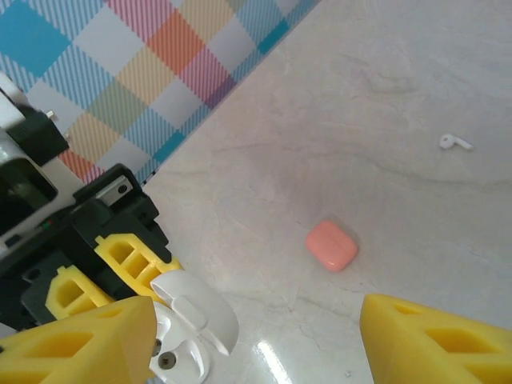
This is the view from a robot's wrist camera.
Looking at this image, would you say the coral-pink case at (331, 245) sits within 600 millimeters of the gripper's fingertips in a direct line? Return a boolean.
=> true
If the robot picked up the coral-pink case at (331, 245), which way would it have to carry it in the image to reach the white earbud, down or up?
=> up
The white earbud remains still. In the picture, must the open case at (193, 328) travel down or up to get to it?
=> up
Seen in this image, does the open case at (193, 328) lie left or right of the gripper?
=> left
Horizontally in the image, is the coral-pink case at (331, 245) on the left or the right of the white earbud?
=> left
Is the open case at (193, 328) closer to the camera than the white earbud? Answer closer if so, farther if not.
=> closer
